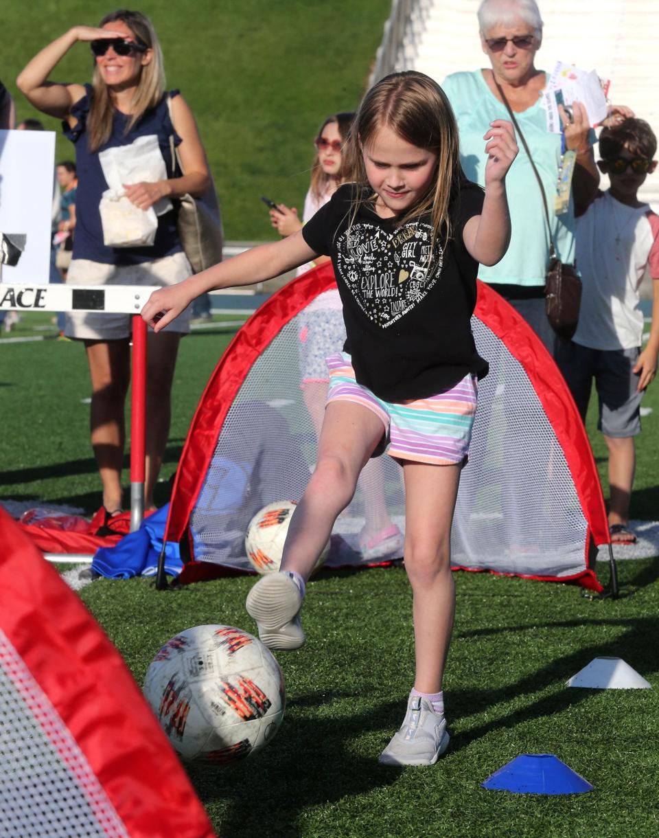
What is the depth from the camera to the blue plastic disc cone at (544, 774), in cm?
563.3
